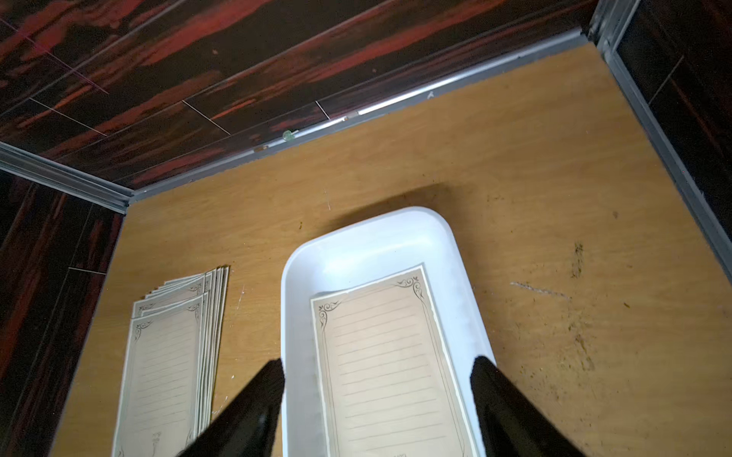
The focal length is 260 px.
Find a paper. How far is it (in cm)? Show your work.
Pixel: (392, 403)
Edges: (322, 398), (449, 361)
Size in pixels = √((449 - 322)² + (398 - 361)²) = 132 px
True size ≈ 18.2 cm
Depth = focal length × true size / size in pixels = 260 × 18.2 / 132 = 35.8 cm
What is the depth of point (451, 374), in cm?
31.4
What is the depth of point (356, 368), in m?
0.358
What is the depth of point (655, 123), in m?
0.340
